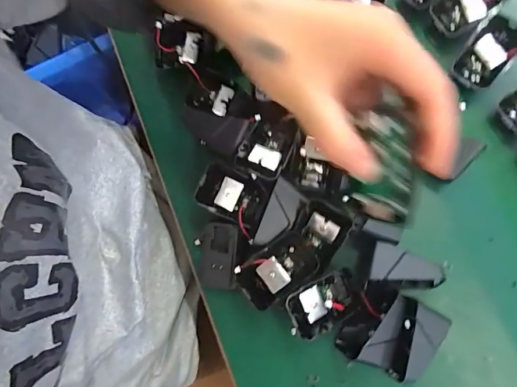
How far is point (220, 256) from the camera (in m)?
0.332
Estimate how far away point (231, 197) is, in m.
0.333
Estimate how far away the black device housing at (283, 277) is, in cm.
33.3
